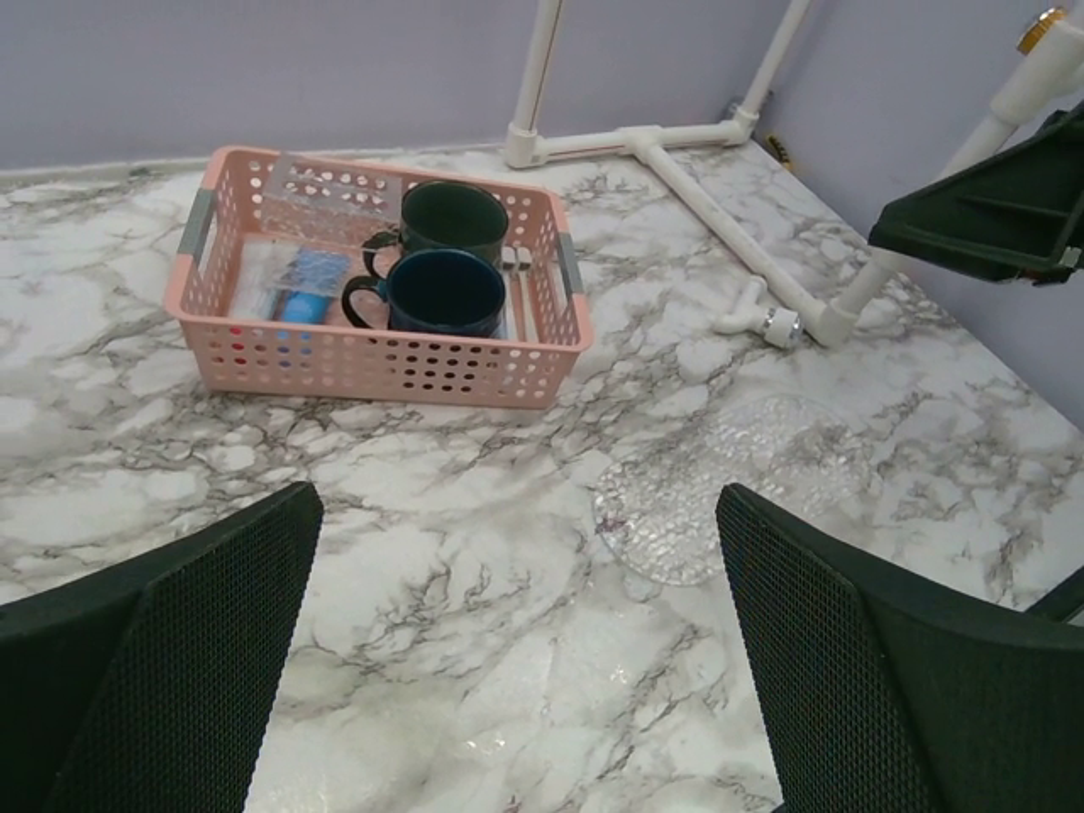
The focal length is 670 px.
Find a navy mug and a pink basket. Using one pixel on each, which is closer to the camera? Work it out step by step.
Navy mug: at (446, 292), depth ≈ 53.6 cm
Pink basket: at (332, 359), depth ≈ 47.6 cm
Compare the depths: 47.6 < 53.6
Answer: pink basket
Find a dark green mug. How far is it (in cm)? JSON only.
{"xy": [446, 212], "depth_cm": 58.1}
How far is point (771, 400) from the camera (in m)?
0.637
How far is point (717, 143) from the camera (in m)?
0.947
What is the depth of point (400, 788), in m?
0.363
